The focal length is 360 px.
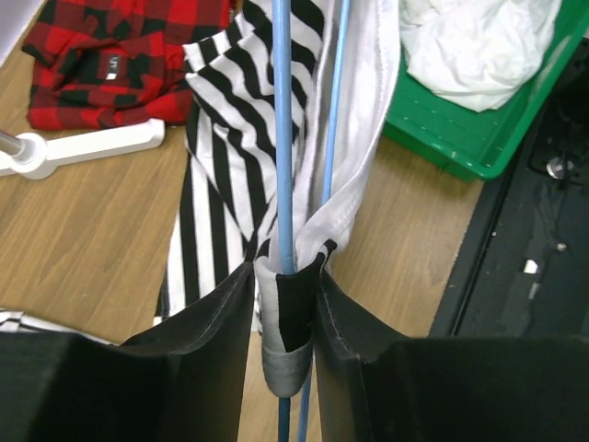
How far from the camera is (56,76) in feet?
1.573

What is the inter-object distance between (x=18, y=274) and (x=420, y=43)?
0.613 metres

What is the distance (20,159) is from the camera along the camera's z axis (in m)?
0.460

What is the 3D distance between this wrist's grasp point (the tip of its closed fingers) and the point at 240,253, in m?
0.292

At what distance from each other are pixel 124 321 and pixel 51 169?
9.17 inches

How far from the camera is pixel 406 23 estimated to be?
1.612 feet

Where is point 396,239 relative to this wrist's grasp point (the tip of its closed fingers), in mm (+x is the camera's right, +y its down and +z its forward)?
(128, -1, 294)

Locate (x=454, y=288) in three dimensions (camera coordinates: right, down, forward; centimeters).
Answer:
(18.9, 7.6, 43.0)

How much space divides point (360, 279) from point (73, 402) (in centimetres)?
41.7

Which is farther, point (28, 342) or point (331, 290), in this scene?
point (331, 290)

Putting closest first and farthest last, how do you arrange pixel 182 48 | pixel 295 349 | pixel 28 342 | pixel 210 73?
pixel 28 342
pixel 295 349
pixel 210 73
pixel 182 48

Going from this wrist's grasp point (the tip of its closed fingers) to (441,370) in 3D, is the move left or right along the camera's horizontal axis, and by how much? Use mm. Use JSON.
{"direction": "right", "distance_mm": 19}

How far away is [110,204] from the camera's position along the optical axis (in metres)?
0.477

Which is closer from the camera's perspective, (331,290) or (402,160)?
(331,290)

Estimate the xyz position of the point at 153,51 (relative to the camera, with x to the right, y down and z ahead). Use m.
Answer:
(-0.194, -0.235, 0.482)

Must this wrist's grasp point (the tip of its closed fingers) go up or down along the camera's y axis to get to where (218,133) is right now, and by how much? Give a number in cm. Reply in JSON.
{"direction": "up", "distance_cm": 13.3}

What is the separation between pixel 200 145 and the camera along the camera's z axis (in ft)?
1.497

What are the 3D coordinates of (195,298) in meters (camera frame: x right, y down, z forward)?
(-0.122, 0.088, 0.432)

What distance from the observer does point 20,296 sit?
18.08 inches

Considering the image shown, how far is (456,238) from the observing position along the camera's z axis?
0.439m

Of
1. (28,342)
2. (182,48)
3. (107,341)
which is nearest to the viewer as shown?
(28,342)

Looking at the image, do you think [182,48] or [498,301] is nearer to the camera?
[498,301]

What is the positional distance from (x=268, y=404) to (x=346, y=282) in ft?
0.552

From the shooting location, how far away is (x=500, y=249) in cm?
43.5

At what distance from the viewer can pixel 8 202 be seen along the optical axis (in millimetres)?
487

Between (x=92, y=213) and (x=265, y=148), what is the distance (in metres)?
0.250

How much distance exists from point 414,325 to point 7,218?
0.548 meters
